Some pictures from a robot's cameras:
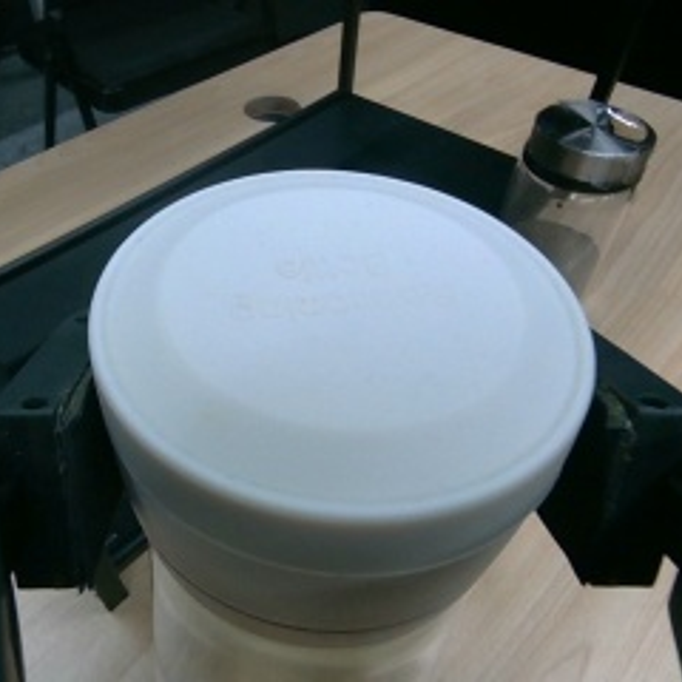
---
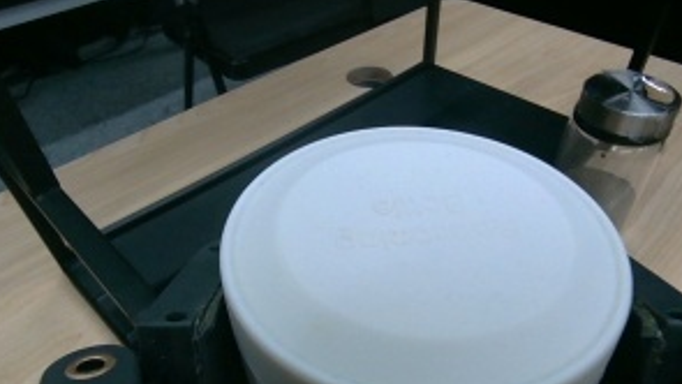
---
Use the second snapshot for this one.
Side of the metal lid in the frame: right.
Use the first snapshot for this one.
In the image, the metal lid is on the right.
